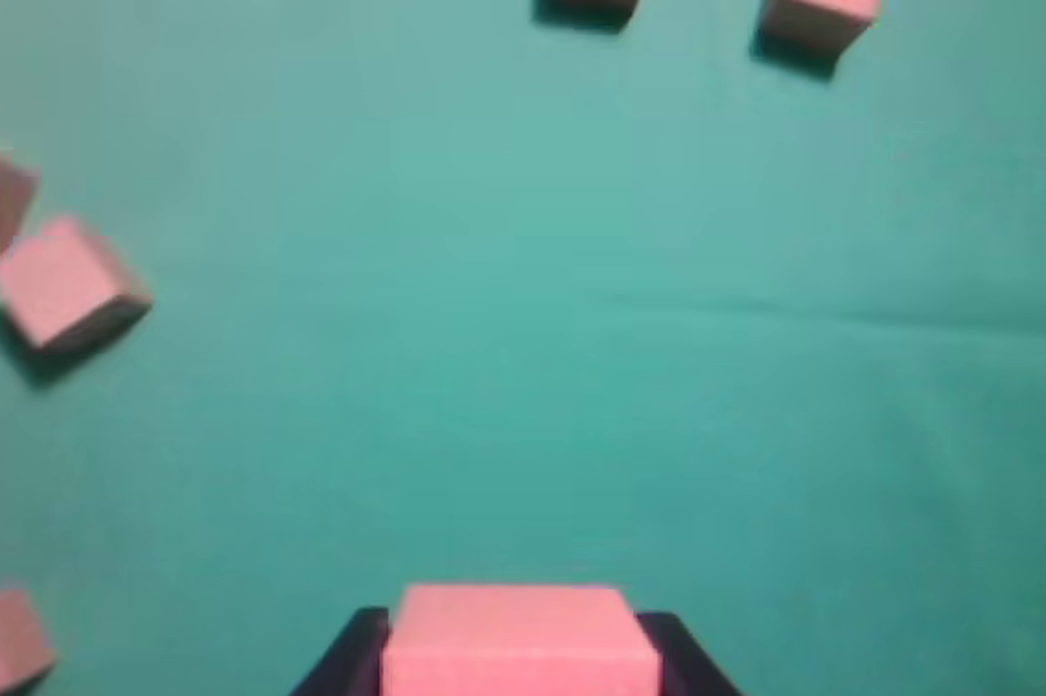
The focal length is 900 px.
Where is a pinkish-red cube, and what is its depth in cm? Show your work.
Location: (822, 26)
Edge pixels: (763, 28), (866, 28)
Apparent size = 866 - 763 = 103 px
Real size: about 3.4 cm
Depth = focal length * real size / apparent size = 900 * 3.4 / 103 = 29.7 cm
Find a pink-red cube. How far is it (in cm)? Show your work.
Location: (65, 290)
Edge pixels: (13, 323), (116, 254)
Apparent size = sqrt((116 - 13)^2 + (323 - 254)^2) = 124 px
Real size: about 3.7 cm
Depth = focal length * real size / apparent size = 900 * 3.7 / 124 = 26.9 cm
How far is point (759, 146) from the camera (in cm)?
31.7
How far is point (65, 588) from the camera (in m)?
0.300
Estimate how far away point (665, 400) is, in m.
0.314
